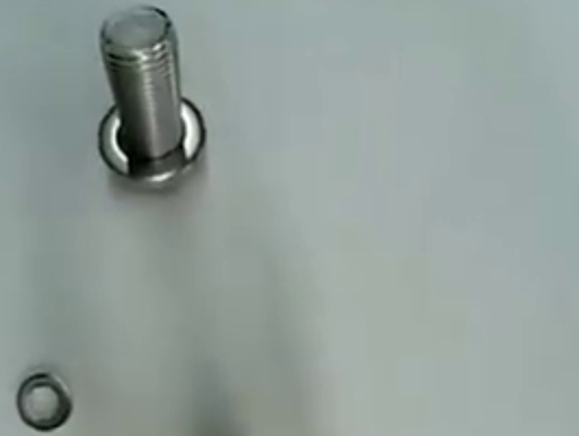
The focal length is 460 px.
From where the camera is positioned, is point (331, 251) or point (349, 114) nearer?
point (331, 251)

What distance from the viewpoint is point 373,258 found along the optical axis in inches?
6.51

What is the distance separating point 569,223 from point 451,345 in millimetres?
94

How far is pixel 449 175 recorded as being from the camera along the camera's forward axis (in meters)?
0.186

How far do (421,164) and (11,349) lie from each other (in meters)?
0.170

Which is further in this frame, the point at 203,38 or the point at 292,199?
the point at 203,38

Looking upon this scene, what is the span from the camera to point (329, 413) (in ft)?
0.466

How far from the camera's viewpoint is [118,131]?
0.491ft

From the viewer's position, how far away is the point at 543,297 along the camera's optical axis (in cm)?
17.5

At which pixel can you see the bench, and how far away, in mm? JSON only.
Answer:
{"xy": [471, 201], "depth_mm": 184}

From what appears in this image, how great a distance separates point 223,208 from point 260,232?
0.051 ft

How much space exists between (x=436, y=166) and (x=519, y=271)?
0.055 m

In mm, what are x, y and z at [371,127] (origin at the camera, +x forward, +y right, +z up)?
(187, 34, 38)

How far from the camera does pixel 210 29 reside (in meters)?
0.194

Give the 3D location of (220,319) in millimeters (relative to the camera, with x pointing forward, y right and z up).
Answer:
(147, -22, -33)

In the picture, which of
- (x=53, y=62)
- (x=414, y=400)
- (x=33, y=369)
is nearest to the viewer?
(x=33, y=369)

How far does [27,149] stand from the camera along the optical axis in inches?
6.19

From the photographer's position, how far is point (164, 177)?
0.145 m
